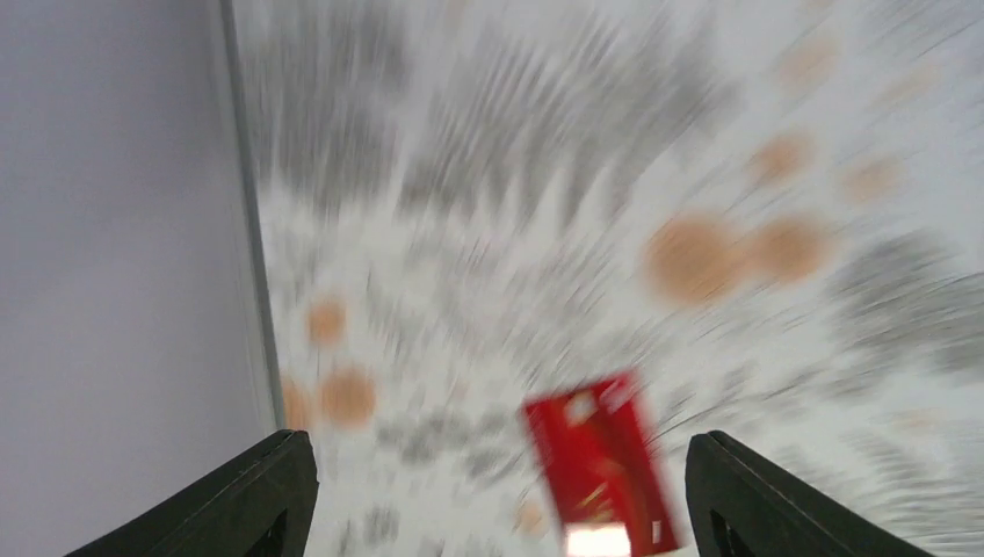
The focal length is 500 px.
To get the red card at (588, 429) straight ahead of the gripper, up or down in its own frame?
down
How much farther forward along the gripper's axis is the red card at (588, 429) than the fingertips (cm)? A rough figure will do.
11 cm
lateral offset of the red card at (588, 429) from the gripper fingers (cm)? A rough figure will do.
4 cm right
